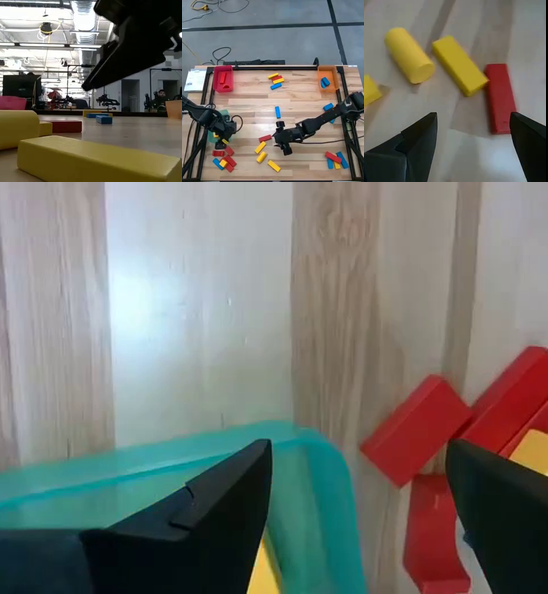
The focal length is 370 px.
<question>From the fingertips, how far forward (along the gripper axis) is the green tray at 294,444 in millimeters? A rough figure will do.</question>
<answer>85 mm</answer>
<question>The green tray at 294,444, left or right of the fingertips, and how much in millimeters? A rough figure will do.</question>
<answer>left 25 mm</answer>
